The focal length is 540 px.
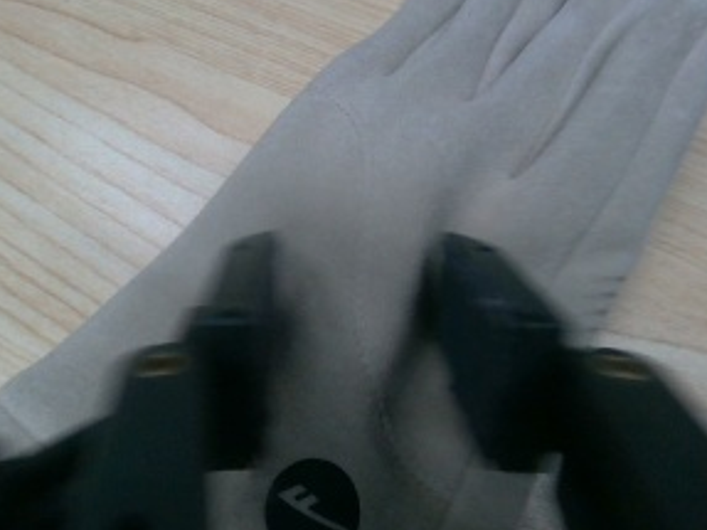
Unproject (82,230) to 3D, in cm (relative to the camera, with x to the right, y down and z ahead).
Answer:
(-6.4, -0.8, 12.1)

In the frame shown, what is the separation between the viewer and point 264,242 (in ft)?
0.320

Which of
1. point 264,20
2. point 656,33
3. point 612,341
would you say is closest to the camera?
point 612,341

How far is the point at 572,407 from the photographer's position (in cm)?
6.9

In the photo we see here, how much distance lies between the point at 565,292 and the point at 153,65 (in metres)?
0.123

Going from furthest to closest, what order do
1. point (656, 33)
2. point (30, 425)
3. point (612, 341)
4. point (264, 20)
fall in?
point (264, 20) → point (656, 33) → point (612, 341) → point (30, 425)

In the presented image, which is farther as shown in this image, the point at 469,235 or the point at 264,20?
the point at 264,20

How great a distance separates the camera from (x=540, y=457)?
0.253 feet

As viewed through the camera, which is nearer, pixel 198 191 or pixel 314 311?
pixel 314 311

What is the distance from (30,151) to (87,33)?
0.046 m

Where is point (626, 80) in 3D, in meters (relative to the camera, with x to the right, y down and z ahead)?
(0.064, -0.044, 0.131)

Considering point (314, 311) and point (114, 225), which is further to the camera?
point (114, 225)

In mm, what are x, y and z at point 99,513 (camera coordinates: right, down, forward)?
(-22, 22, 45)

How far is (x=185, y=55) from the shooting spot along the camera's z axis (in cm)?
15.1

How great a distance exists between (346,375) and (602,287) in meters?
0.052

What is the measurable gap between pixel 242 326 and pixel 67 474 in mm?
27

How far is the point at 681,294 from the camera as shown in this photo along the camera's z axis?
0.410 ft

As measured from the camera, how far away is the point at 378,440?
8.6 cm

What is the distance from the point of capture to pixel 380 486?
0.274 ft

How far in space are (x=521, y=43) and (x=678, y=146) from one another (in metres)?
0.049

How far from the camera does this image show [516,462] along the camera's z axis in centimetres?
7.7

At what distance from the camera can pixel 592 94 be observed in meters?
0.130

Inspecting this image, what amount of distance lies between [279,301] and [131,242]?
0.150 ft
